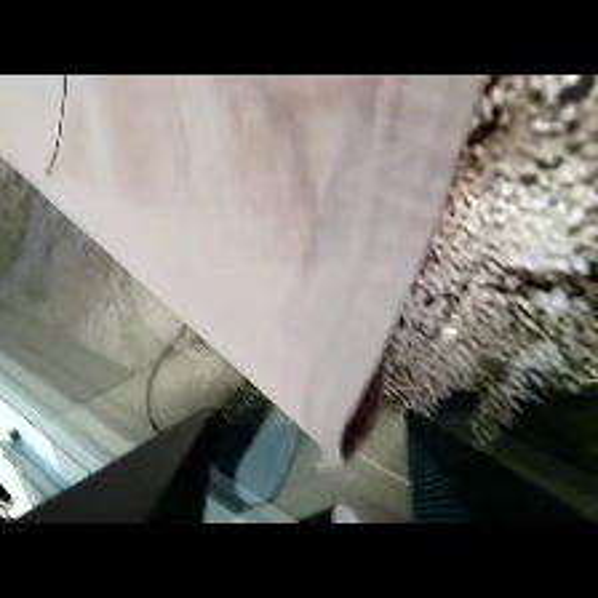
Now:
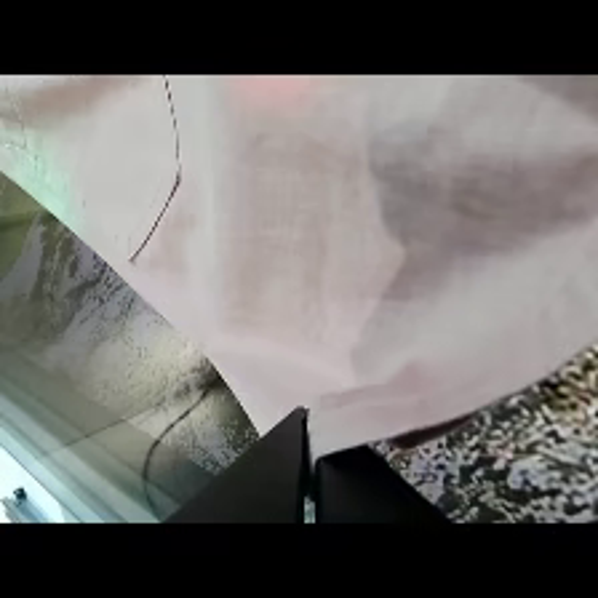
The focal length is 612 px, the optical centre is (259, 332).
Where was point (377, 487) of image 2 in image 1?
on the gripper
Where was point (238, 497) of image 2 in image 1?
on the gripper
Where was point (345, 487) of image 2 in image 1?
on the gripper
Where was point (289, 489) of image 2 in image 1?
on the gripper
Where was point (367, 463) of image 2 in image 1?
on the gripper
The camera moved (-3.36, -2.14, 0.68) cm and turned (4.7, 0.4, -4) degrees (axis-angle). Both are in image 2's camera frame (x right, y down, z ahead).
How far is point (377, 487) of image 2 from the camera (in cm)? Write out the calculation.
Match in image 1: it moves with the camera, so can't triangulate
Depth by eye ≈ 11.6 cm
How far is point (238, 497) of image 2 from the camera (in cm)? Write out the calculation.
Match in image 1: it moves with the camera, so can't triangulate
Depth by eye ≈ 11.1 cm
